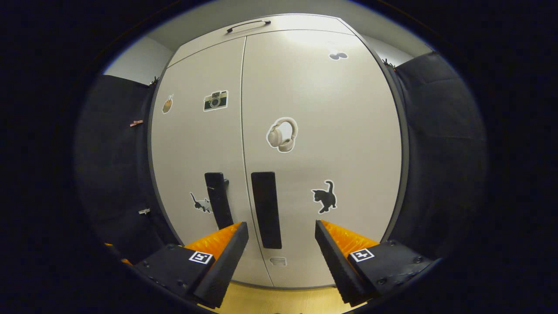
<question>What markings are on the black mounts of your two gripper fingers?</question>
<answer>Square black-and-white fiducial markers</answer>
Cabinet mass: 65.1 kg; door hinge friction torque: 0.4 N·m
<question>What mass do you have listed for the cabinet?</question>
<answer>The cabinet's mass is listed as 65.1 kg.</answer>
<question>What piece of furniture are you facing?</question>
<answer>A pale cabinet with closed doors</answer>
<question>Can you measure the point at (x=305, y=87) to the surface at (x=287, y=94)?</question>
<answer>32 mm</answer>
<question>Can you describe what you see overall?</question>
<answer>I'm looking through a fisheye lens at a pale cabinet with two closed doors, long black handles and several stickers, including a camera, headphones and a black cat. Dark material hangs on both sides, and a yellowish floor shows at the bottom. My two gripper fingers, with orange and black parts, reach in from the lower edge.</answer>
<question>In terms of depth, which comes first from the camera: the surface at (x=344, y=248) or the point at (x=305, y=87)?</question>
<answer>the surface at (x=344, y=248)</answer>
